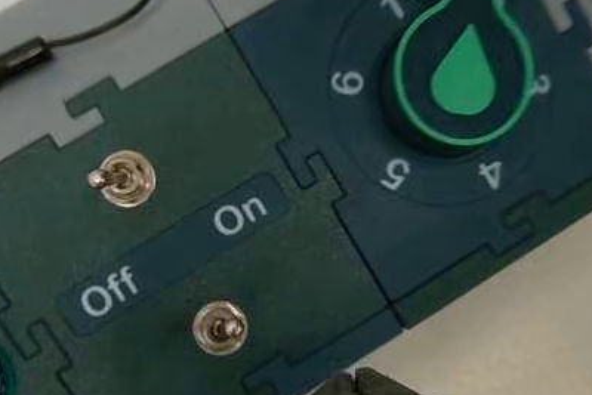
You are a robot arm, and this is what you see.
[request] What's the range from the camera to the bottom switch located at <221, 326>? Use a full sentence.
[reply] The depth of the bottom switch located at <221, 326> is 19.5 cm.
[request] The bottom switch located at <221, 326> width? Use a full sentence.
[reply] The estimated width of the bottom switch located at <221, 326> is 1.6 cm.
